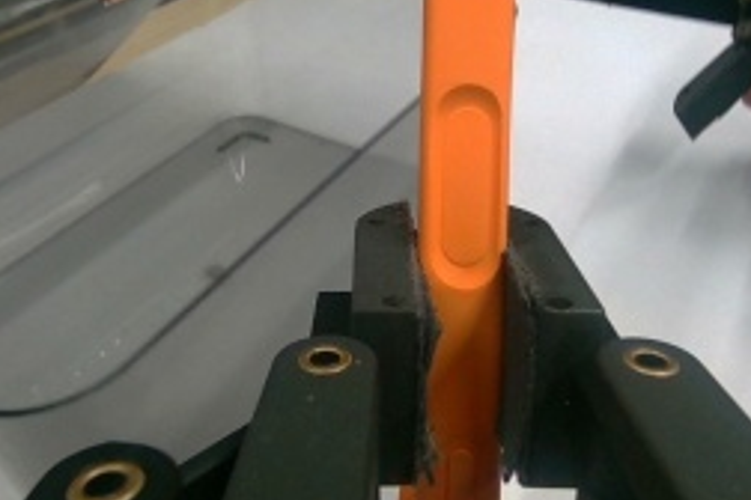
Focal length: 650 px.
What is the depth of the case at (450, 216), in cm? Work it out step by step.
Real span ≈ 1.3 cm
Edge pixels: (417, 216), (506, 218)
Span in the image = √((506 − 417)² + (218 − 216)²) = 89 px
Distance from the camera = focal length × real span / span in the image = 650 × 1.3 / 89 = 9.5 cm
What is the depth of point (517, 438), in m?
0.084
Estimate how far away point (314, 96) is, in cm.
35.1
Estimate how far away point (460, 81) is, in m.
0.089
